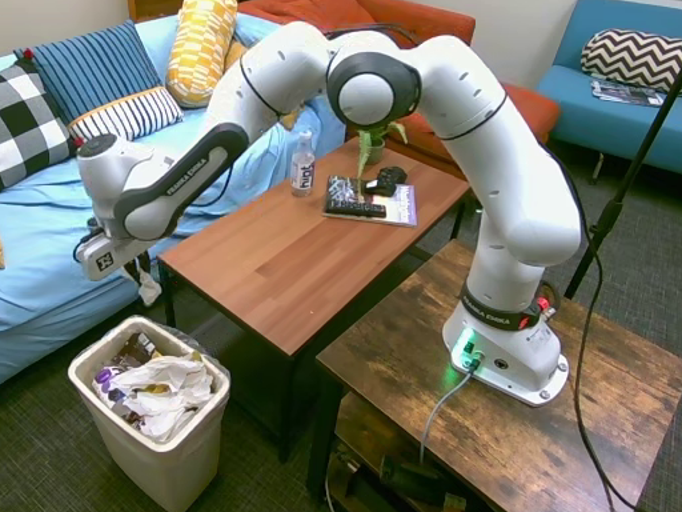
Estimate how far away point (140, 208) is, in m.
0.811
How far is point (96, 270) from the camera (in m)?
0.967
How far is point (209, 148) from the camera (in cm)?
77.3
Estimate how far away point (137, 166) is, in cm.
88.5
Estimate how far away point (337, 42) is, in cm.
76.2
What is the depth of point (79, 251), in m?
0.941
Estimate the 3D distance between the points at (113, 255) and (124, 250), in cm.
2.3
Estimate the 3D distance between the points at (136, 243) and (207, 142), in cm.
33.4
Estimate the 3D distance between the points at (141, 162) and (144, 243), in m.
0.204
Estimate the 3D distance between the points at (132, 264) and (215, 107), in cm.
40.8
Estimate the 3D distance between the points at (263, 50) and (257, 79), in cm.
4.2
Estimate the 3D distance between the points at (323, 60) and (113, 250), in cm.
51.9
